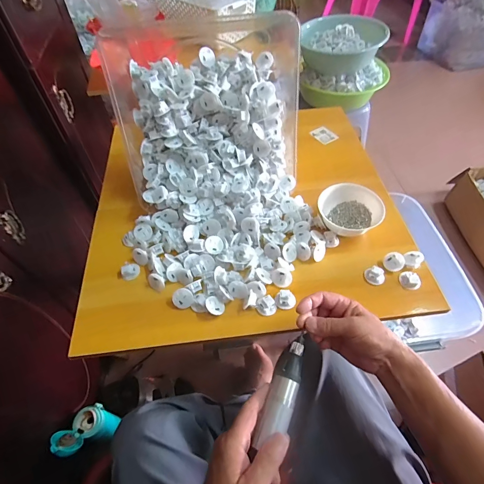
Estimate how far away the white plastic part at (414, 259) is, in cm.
56.5
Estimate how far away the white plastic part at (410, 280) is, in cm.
55.1
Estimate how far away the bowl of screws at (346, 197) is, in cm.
61.7
